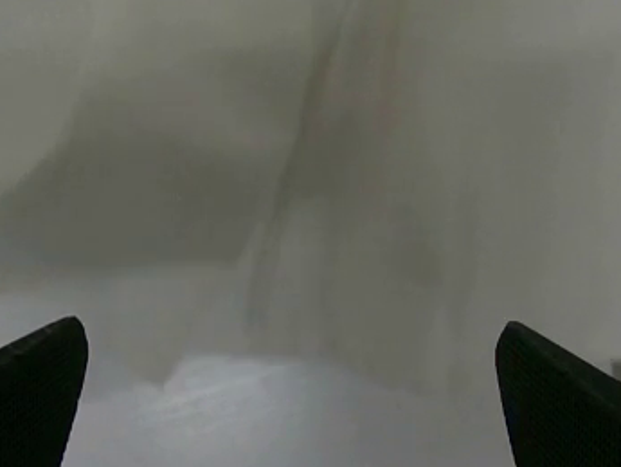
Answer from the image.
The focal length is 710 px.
Q1. Please determine how far apart pixel (x=116, y=336) and pixel (x=236, y=8) are. Measure in m.
A1. 0.094 meters

Q2. Is pixel (x=2, y=220) more in the foreground than pixel (x=238, y=422)? Reply YES or NO.
A2. YES

Q3. Can you estimate how far pixel (x=238, y=422) is from pixel (x=2, y=220), in m?
A3. 0.091 meters

Q4. does pixel (x=132, y=336) exceed 0.5 meters in distance from the camera
Reply YES or NO.
A4. NO

Q5. What's the distance from my viewpoint to pixel (x=164, y=251), in m?
A5. 0.194 meters

